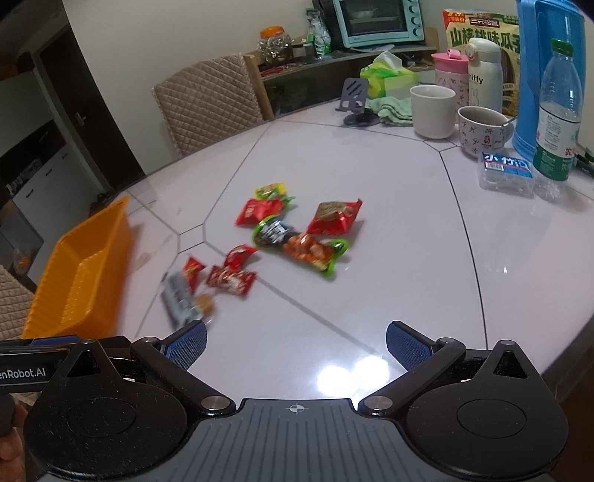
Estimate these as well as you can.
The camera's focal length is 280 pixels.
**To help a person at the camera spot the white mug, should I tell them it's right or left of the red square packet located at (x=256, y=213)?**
Right

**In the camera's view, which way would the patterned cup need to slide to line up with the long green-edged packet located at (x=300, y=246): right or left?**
Left

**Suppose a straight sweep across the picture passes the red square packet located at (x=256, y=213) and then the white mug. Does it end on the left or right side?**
Right

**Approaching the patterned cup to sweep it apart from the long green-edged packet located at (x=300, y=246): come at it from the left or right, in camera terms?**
Left

